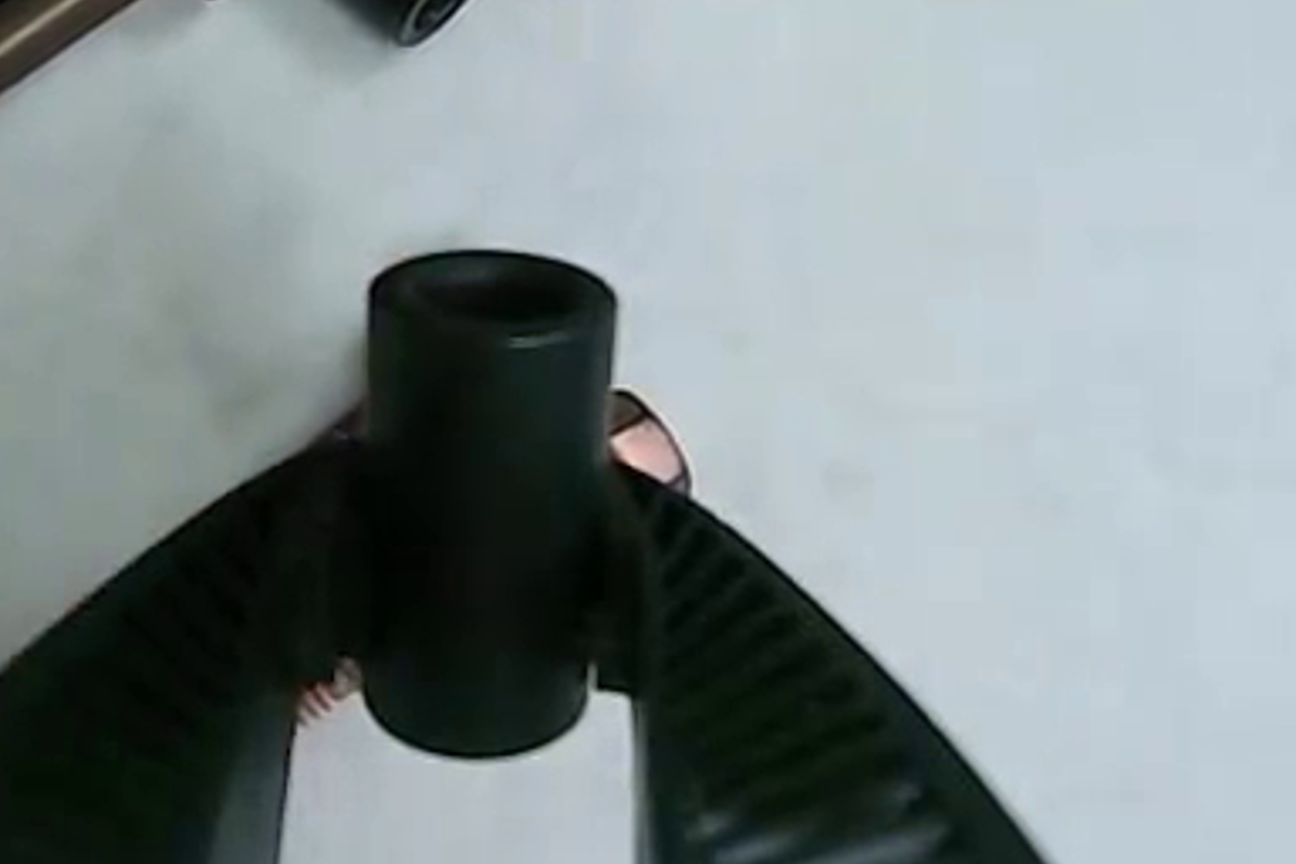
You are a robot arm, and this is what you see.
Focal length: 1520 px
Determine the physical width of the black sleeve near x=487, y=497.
0.020 m

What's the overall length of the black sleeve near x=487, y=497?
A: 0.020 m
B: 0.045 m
B

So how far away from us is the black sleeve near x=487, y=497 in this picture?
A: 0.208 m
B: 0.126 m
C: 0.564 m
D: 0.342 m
B

